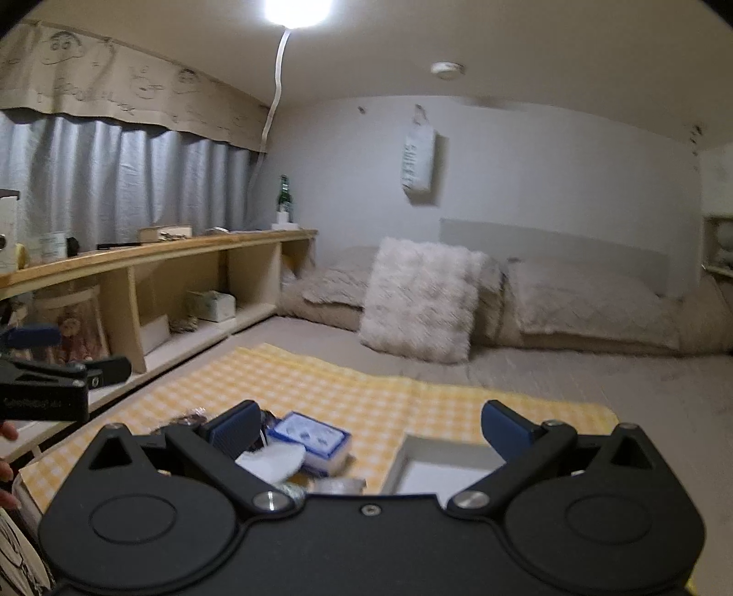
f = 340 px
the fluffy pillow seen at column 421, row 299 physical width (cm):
34.1
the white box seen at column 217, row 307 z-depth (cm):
102.5
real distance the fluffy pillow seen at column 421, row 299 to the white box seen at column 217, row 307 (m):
0.647
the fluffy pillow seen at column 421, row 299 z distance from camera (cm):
99.8
